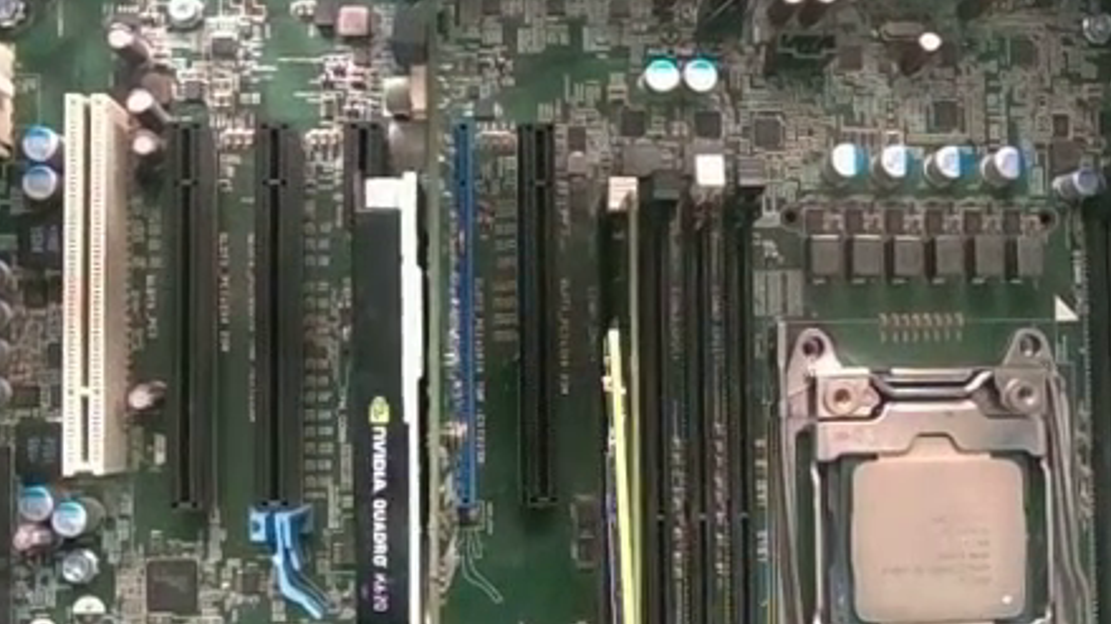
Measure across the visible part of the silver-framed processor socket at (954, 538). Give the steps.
Physical span ≈ 7.7 cm
Opposite edges: (773, 538), (1079, 538)
Apparent span = 1079 − 773 = 306 px
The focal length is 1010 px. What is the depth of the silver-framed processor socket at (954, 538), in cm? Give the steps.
Depth = focal length × physical span / apparent span = 1010 × 7.7 / 306 = 25.4 cm
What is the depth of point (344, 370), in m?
0.239
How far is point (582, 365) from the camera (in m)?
0.243
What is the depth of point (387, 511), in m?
0.170
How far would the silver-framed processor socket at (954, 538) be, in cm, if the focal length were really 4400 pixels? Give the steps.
Depth = focal length × physical span / apparent span = 4400 × 7.7 / 306 = 110.7 cm
